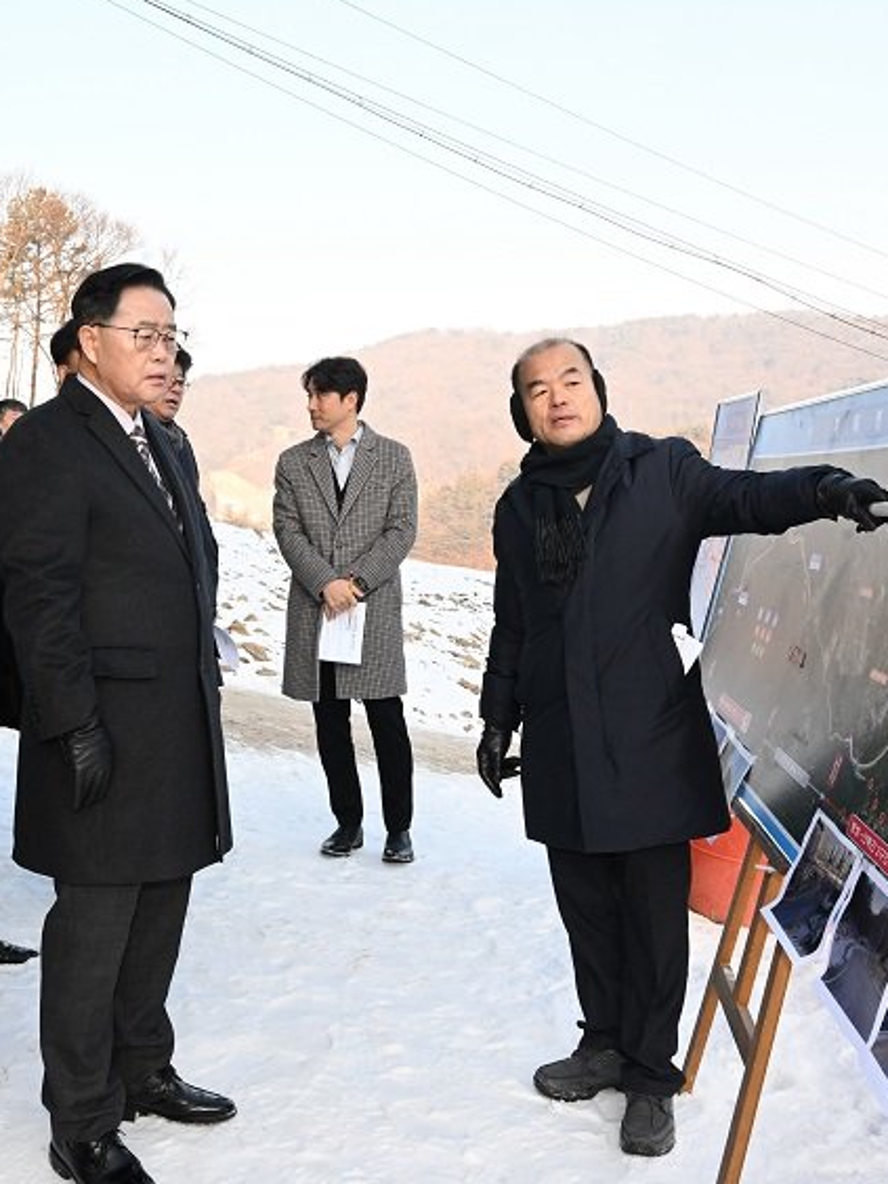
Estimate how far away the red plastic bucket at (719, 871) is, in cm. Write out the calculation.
Opposite edges: (732, 819), (707, 919)
True size ≈ 38.2 cm
Size in the image = sqrt((732 - 707)^2 + (919 - 819)^2) = 103 px
Focal length ≈ 1250 px
Depth = focal length * true size / size in the image = 1250 * 38.2 / 103 = 463.6 cm
